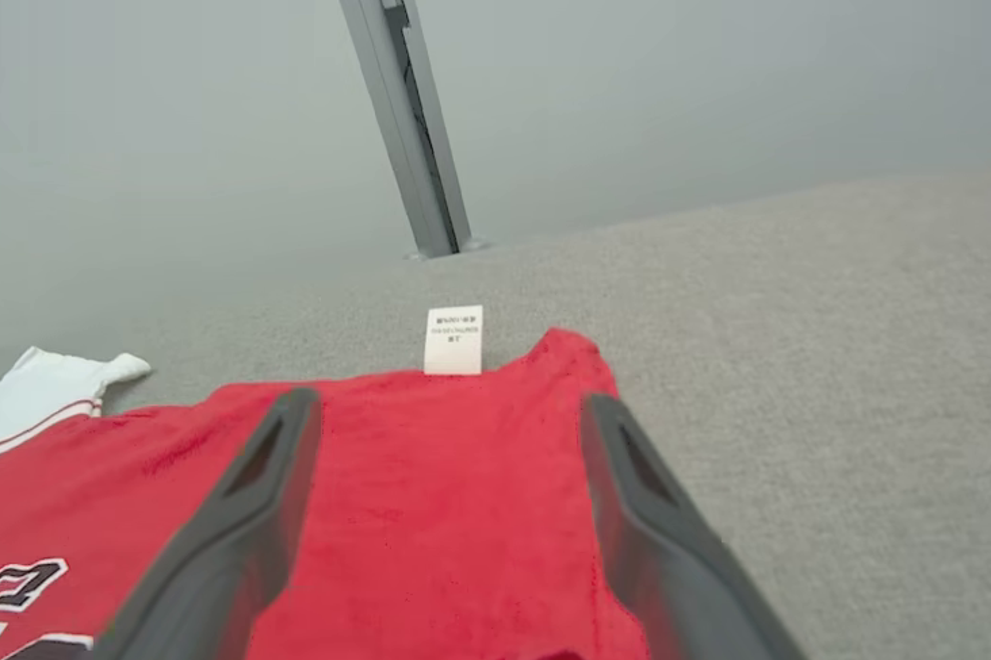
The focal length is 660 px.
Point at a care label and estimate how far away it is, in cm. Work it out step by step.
Position in the image: (452, 323)
Edges: (453, 307), (453, 373)
Size in pixels = 373 − 307 = 66 px
Actual size ≈ 3.0 cm
Depth = focal length × actual size / size in pixels = 660 × 3.0 / 66 = 30.0 cm
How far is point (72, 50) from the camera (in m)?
0.652
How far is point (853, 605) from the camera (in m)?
0.177
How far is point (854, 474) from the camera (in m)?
0.210
